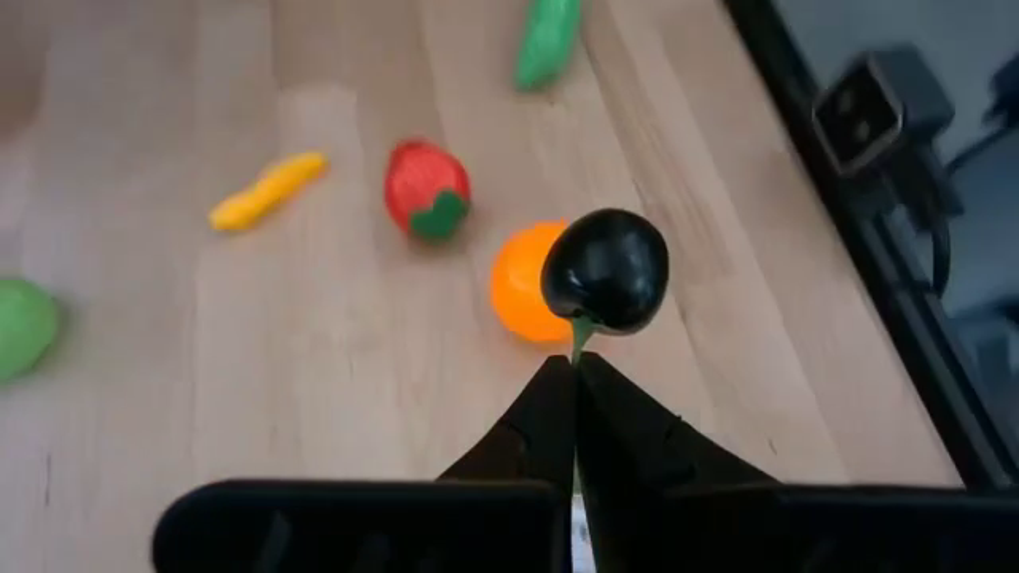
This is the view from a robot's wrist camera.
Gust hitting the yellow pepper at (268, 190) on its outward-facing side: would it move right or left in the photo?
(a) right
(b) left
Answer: a
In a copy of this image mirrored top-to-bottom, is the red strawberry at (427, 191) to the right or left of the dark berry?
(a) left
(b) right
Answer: a
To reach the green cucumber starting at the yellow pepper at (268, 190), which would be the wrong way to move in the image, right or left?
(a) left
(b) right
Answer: a
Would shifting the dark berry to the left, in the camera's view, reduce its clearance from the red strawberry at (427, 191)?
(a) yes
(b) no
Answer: a
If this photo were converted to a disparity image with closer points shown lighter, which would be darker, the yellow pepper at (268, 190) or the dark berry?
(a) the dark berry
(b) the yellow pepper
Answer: b
